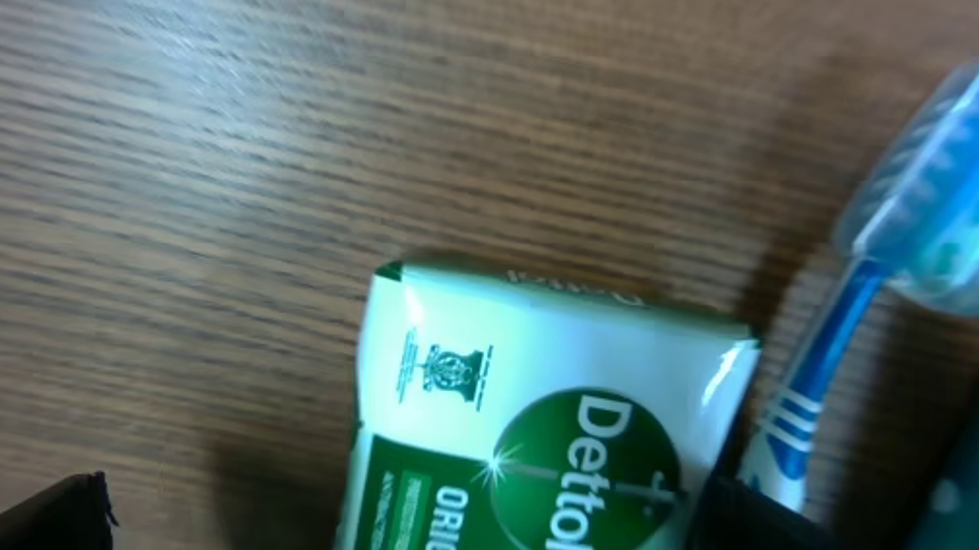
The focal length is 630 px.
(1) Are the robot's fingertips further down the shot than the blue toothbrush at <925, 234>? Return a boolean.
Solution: True
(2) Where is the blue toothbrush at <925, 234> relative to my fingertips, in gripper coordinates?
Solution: Right 0.079 m / up 0.037 m / forward 0.018 m
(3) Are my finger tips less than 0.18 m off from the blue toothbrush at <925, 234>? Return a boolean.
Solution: True
